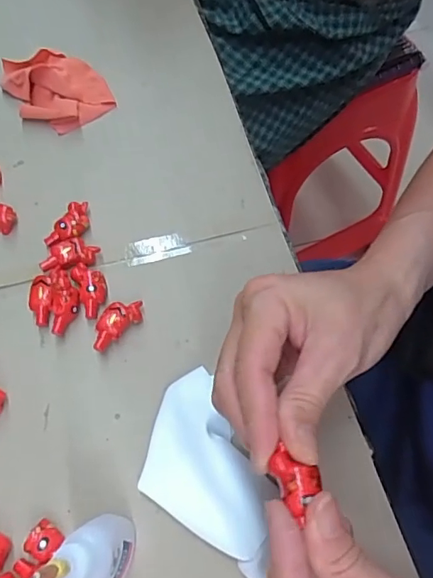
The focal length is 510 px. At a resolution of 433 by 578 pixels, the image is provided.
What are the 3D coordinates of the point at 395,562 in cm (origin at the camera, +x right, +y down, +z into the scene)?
(8.9, 13.7, 26.2)

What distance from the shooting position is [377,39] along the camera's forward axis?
0.57 meters

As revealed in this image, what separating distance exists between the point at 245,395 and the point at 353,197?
1.10 meters

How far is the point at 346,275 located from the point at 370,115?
23.17 inches

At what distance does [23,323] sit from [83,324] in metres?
0.04

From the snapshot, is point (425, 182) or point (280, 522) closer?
point (280, 522)

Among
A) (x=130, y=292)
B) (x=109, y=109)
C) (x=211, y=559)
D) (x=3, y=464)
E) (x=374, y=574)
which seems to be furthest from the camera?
(x=109, y=109)

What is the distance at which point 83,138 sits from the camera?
383 mm

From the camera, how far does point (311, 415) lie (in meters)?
0.22

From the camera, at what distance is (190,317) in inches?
12.71

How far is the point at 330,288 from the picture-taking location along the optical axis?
24.1cm

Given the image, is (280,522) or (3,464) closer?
(280,522)

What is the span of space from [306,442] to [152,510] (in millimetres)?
107

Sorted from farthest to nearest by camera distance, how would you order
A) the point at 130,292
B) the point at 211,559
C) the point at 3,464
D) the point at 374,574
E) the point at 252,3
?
the point at 252,3 → the point at 130,292 → the point at 3,464 → the point at 211,559 → the point at 374,574

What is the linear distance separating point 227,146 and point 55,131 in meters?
0.13

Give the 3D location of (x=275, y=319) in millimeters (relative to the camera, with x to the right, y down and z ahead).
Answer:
(26, 13, 229)

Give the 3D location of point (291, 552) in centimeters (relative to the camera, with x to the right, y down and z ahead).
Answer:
(2.7, 9.7, 19.1)

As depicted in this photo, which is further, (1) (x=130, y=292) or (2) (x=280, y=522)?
(1) (x=130, y=292)

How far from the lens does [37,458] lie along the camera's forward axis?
28.9cm

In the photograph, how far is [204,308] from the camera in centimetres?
32.5

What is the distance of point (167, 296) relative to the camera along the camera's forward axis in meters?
0.33

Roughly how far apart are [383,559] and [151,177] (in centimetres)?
27.4

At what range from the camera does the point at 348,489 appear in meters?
0.28
